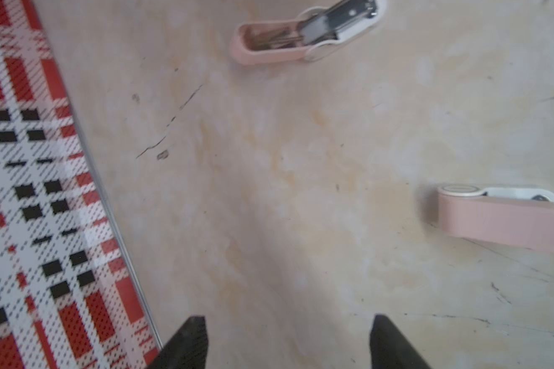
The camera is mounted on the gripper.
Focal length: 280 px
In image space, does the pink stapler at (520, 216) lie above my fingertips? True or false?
True.
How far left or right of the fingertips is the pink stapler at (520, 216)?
4.8 in right.
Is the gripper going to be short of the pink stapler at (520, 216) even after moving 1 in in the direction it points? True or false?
True.
